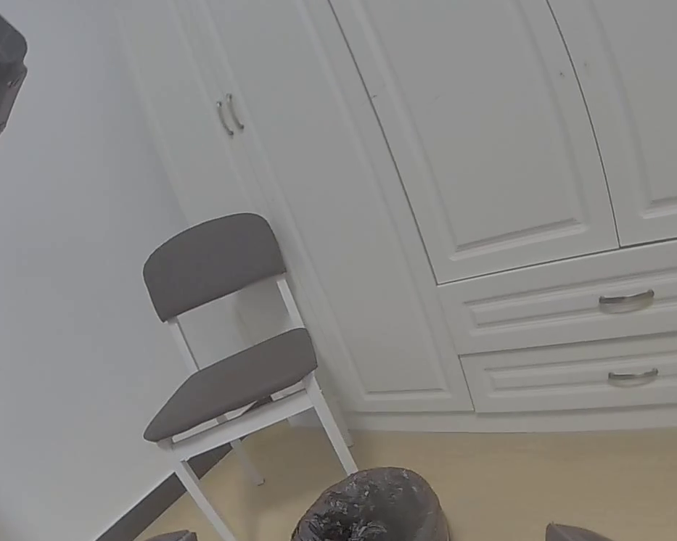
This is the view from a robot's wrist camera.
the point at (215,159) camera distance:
112 centimeters
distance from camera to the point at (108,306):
120 centimeters
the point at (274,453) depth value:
125 centimeters
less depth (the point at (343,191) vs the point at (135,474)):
the point at (343,191)
